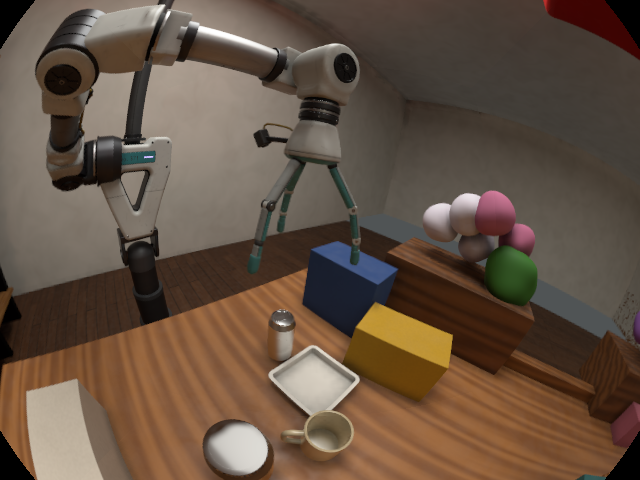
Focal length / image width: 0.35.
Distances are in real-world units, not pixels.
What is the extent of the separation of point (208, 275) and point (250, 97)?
2.28 meters

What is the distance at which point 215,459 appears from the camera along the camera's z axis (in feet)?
0.51

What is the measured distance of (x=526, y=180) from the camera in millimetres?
3825

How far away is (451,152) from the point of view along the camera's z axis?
506.5cm

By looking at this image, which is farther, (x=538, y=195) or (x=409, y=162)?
(x=409, y=162)

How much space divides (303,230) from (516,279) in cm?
381.0

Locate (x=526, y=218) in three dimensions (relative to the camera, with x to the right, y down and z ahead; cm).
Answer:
(528.4, -55.0, 400.1)

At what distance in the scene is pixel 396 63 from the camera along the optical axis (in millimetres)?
3369

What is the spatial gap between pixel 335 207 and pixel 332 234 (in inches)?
32.53

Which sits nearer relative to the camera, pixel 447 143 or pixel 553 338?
pixel 553 338

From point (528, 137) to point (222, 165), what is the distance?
6.81 m

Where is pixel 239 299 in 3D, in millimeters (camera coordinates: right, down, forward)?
(-256, 189, 665)

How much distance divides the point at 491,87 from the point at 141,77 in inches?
204.95

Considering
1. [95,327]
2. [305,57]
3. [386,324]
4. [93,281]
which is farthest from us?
[93,281]

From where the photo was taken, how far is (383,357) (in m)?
0.42

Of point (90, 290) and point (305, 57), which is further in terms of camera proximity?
point (90, 290)

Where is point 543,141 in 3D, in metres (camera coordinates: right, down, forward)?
(5.640, -2.486, 3.226)

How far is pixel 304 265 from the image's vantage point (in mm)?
2908

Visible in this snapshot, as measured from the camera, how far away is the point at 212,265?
2476 millimetres

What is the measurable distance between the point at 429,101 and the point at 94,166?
703.2cm

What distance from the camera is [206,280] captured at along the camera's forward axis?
218.1 centimetres

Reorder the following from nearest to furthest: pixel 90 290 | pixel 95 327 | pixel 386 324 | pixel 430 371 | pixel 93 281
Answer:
pixel 430 371, pixel 386 324, pixel 95 327, pixel 90 290, pixel 93 281

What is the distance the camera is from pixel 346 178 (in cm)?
468.2
